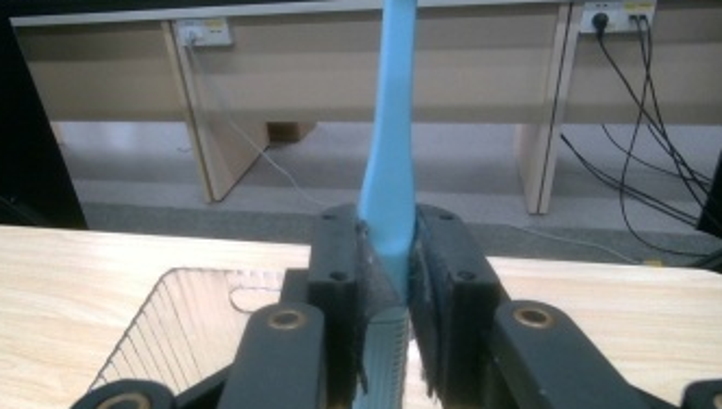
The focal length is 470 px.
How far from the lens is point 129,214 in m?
1.775

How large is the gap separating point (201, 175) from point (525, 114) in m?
1.146

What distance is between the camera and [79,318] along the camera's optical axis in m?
0.347

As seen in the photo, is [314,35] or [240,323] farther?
[314,35]

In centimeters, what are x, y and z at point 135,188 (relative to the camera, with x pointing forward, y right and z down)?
(195.4, -95.2, -6.9)

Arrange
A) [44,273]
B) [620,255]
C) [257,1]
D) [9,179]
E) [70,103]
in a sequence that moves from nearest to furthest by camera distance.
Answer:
[44,273] → [257,1] → [9,179] → [620,255] → [70,103]

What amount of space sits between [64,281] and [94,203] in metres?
1.698

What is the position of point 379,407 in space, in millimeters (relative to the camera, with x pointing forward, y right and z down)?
(101, 4, 44)

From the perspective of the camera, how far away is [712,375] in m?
0.288

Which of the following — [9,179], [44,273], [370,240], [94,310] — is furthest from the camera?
[9,179]

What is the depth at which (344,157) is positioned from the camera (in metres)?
2.107

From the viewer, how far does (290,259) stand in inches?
15.71

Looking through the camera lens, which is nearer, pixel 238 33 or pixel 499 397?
pixel 499 397

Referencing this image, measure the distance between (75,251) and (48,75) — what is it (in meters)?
1.540

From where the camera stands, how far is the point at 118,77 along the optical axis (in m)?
1.580

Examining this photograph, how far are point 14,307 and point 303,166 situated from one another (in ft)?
5.619

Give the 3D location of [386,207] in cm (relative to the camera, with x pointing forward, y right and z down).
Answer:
(9.4, 0.5, 0.1)

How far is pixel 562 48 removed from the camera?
1337 mm

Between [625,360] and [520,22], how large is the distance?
1.224 meters

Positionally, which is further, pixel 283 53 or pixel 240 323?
pixel 283 53

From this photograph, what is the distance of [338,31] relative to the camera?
1.408 m

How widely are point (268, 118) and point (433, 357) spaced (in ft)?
5.200

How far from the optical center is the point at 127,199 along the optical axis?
1.875 m
